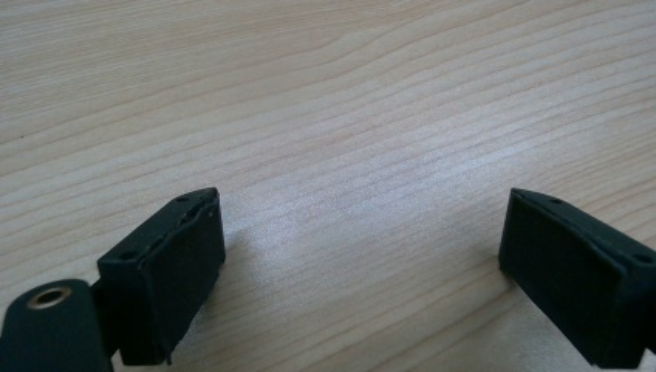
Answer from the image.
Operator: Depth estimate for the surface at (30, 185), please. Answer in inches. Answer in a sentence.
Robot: The surface at (30, 185) has a depth from the camera of 4.4 inches.
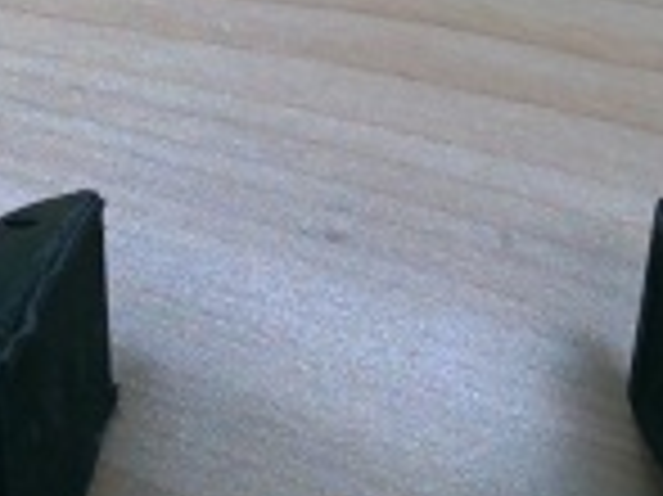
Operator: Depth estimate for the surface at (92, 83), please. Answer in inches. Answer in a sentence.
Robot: The surface at (92, 83) has a depth from the camera of 4.9 inches.
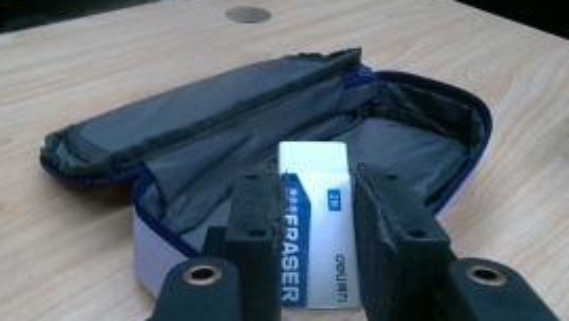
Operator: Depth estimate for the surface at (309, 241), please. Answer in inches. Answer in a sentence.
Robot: The surface at (309, 241) has a depth from the camera of 4.0 inches.
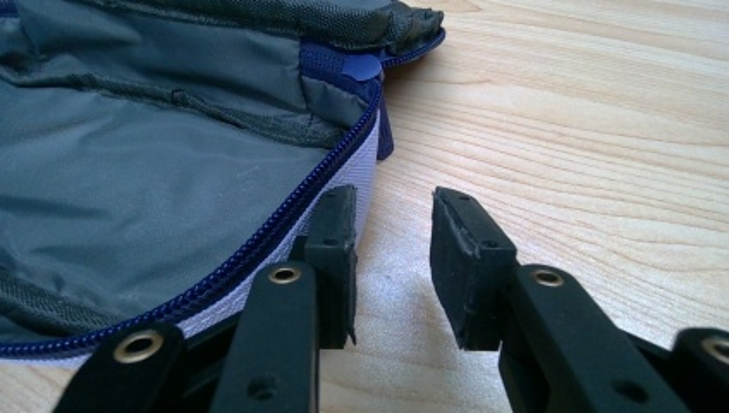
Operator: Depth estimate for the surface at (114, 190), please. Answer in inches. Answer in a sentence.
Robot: The surface at (114, 190) has a depth from the camera of 5.4 inches.
